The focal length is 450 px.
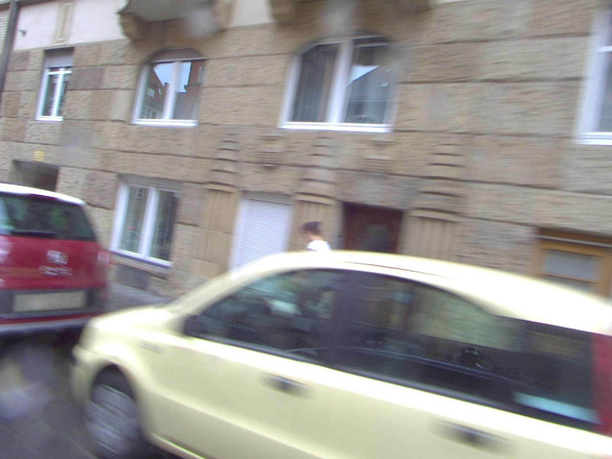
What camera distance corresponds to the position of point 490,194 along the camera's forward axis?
592 centimetres

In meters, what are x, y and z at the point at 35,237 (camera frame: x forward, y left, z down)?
(4.02, 2.51, 0.07)

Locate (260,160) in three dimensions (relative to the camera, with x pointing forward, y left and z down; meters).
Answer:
(7.63, 0.78, -1.14)

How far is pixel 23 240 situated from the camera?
3.89m

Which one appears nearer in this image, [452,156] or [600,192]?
[600,192]

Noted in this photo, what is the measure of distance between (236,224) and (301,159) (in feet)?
5.36

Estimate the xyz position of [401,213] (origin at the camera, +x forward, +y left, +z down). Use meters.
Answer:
(6.84, -1.44, -0.23)

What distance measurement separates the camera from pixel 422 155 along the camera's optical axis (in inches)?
252

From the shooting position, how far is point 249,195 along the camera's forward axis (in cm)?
789

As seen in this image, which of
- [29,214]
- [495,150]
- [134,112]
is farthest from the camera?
[134,112]

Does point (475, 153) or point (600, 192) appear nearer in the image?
point (600, 192)

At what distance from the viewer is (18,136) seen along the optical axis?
11404 millimetres

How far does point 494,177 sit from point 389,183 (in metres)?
1.39

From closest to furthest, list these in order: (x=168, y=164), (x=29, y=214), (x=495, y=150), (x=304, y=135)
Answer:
(x=29, y=214) → (x=495, y=150) → (x=304, y=135) → (x=168, y=164)

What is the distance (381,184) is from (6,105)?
11.0 m

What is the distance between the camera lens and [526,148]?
5.79m

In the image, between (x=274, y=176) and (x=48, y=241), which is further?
(x=274, y=176)

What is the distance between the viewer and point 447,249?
6.05 m

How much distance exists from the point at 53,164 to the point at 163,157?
375cm

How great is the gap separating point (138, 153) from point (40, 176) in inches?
220

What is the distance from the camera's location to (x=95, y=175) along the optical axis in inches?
384

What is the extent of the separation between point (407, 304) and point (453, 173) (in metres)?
3.37

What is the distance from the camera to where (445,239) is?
603 centimetres
